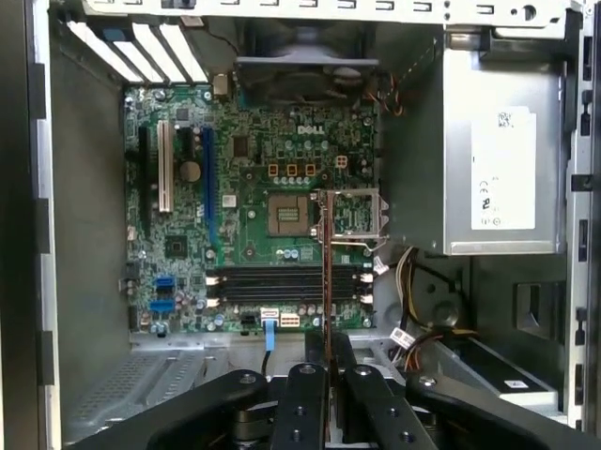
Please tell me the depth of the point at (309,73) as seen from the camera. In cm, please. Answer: I'd say 25.1 cm.
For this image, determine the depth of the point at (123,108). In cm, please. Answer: I'd say 35.7 cm.
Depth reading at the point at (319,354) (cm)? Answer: 14.0 cm, roughly.
